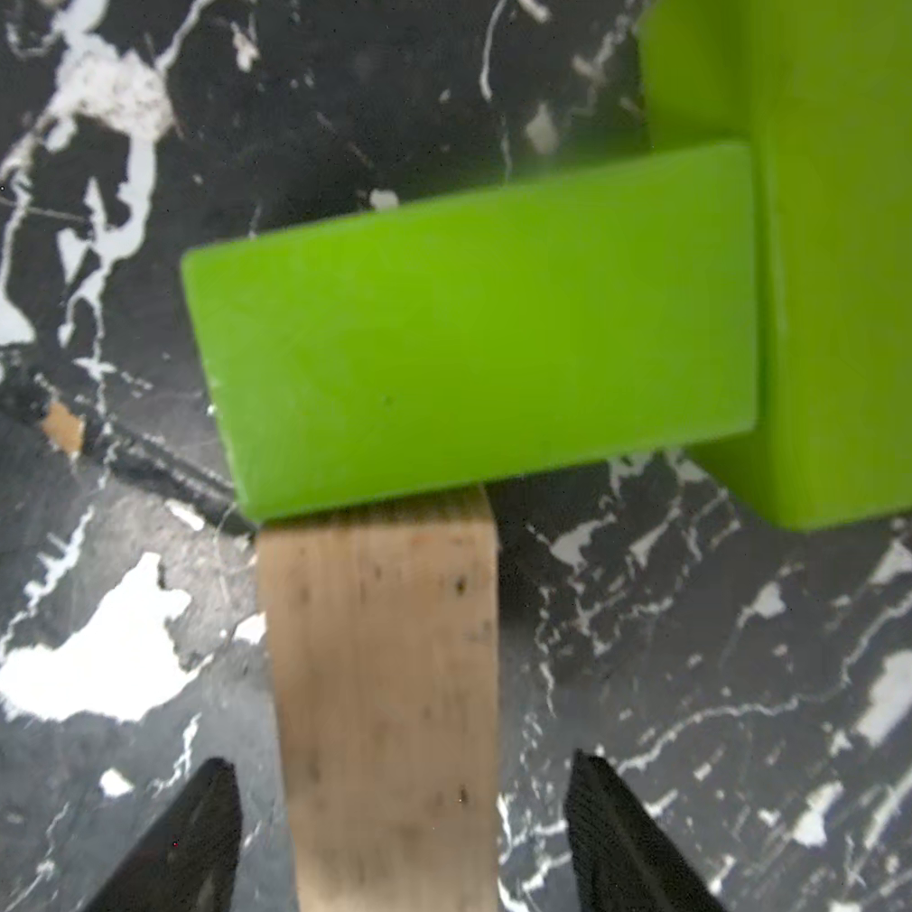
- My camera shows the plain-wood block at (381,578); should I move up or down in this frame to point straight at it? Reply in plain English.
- Move the hand up.
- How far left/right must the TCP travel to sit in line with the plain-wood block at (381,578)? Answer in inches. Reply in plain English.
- 0.3 inches to the left, approximately.
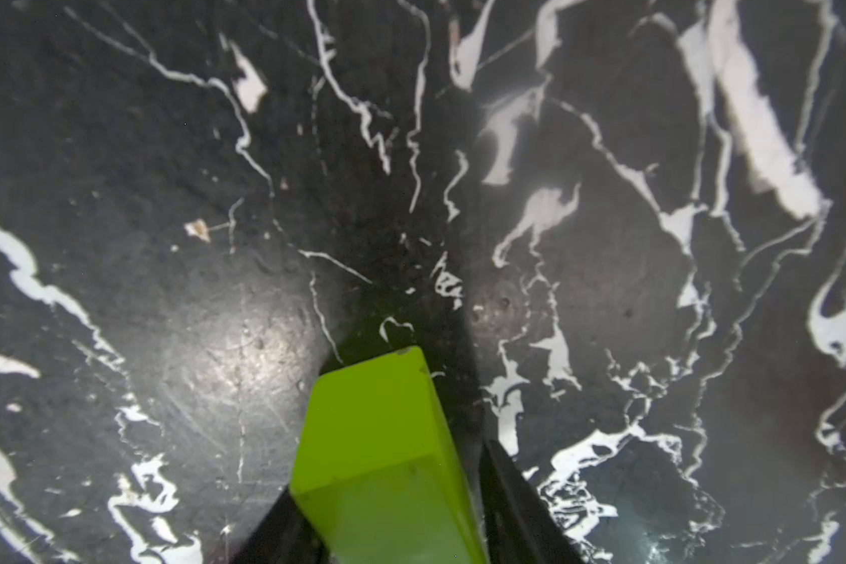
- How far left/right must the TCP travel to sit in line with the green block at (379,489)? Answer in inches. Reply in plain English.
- 0.4 inches to the left, approximately.
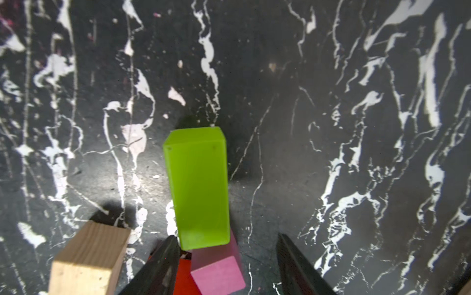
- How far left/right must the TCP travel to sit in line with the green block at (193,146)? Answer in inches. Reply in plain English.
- 0.8 inches to the left, approximately.
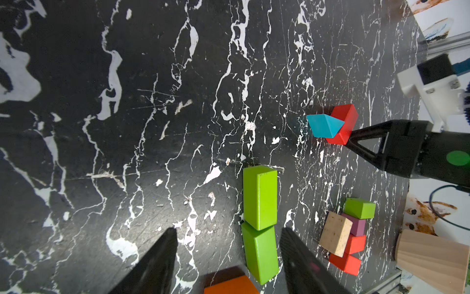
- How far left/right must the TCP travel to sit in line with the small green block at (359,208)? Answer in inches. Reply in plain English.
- 9.6 inches to the right, approximately.
